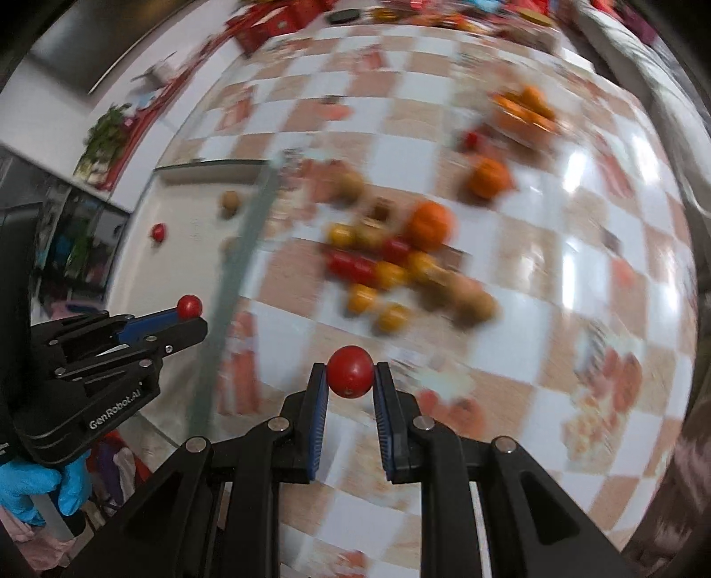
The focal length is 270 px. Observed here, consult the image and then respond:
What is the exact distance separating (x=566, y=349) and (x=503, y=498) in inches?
7.27

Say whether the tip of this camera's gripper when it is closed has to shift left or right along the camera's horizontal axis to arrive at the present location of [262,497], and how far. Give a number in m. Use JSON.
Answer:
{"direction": "left", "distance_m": 0.020}

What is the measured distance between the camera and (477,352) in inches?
7.36

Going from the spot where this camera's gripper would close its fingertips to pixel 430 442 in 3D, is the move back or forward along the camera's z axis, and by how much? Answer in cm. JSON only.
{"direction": "back", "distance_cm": 6.3}

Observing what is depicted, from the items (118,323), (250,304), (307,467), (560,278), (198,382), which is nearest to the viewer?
(307,467)

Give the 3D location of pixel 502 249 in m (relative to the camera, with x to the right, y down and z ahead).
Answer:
(0.125, -0.044, 0.195)

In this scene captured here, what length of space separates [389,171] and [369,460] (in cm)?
25.1

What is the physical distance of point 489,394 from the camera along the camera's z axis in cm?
17.9

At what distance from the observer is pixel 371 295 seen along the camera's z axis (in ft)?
0.65

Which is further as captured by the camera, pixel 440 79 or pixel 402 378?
pixel 440 79

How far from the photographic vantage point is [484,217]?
0.666ft

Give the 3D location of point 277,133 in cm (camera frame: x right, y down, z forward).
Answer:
(-8.7, -20.6, 27.7)

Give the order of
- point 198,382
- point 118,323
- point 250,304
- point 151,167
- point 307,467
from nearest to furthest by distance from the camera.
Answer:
point 307,467
point 118,323
point 198,382
point 250,304
point 151,167

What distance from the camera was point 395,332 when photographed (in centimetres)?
20.4

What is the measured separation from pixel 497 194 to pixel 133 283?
429mm

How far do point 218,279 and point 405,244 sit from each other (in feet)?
0.59

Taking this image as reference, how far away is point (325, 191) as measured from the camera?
0.799 feet

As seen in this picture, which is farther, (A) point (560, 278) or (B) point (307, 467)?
(A) point (560, 278)

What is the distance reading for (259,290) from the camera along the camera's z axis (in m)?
0.24

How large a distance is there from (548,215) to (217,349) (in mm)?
323

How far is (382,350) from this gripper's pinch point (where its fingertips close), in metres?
0.08

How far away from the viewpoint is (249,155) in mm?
280

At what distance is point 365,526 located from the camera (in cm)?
17.8

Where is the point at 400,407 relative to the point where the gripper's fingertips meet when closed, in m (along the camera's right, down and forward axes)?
(0.016, -0.002, -0.045)

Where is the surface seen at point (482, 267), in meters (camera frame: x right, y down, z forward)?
(0.106, -0.028, 0.197)

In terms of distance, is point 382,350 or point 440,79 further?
point 440,79

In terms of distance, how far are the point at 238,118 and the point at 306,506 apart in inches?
18.63
